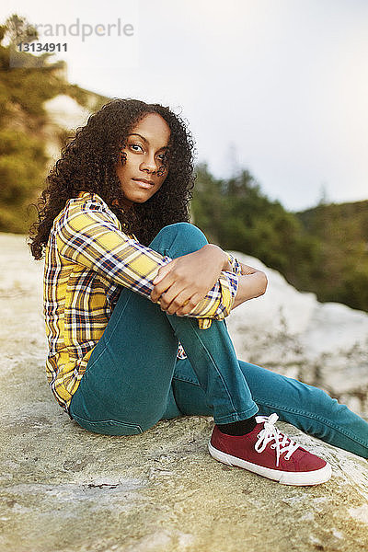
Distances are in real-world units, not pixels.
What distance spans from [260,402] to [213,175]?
22.3m

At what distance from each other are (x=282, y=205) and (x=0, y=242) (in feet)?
55.2

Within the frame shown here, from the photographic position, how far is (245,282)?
5.42 feet

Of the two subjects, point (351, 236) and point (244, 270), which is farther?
point (351, 236)

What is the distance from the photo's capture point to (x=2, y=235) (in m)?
7.02

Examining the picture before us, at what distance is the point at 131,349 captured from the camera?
1.40 metres

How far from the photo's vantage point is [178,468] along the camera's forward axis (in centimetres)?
150

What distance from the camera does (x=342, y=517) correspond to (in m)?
1.25

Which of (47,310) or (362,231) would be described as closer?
(47,310)

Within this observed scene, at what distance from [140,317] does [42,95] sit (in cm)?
1152

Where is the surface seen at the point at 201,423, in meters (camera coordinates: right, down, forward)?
(0.07, 0.58, 1.89)

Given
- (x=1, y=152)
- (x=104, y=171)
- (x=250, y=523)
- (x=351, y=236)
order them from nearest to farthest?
(x=250, y=523) → (x=104, y=171) → (x=1, y=152) → (x=351, y=236)

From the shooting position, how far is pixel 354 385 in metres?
4.71

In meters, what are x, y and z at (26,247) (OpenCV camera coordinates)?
(-1.93, -0.34, 5.88)

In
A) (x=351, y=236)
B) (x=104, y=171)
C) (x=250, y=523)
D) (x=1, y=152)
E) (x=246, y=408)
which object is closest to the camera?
(x=250, y=523)

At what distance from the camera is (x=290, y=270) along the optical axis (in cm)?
1923

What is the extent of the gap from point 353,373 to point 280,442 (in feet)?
12.2

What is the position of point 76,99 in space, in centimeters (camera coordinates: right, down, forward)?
(-272, -447, 1222)

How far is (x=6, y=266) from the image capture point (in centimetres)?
462

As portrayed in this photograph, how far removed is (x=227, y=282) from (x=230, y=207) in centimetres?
2028

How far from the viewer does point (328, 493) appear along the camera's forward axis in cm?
136

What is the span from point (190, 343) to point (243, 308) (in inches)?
146

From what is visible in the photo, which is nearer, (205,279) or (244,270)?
(205,279)
